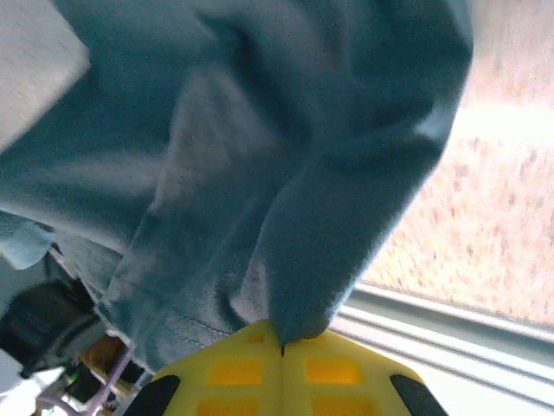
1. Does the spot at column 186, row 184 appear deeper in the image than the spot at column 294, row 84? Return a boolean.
True
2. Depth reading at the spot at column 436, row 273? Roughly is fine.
20 centimetres or so.
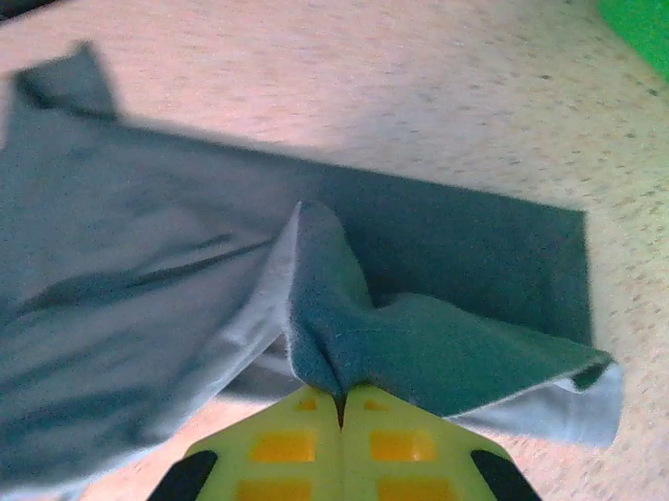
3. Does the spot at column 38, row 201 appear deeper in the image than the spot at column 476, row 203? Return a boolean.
True
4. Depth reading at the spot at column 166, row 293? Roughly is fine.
30 centimetres or so.
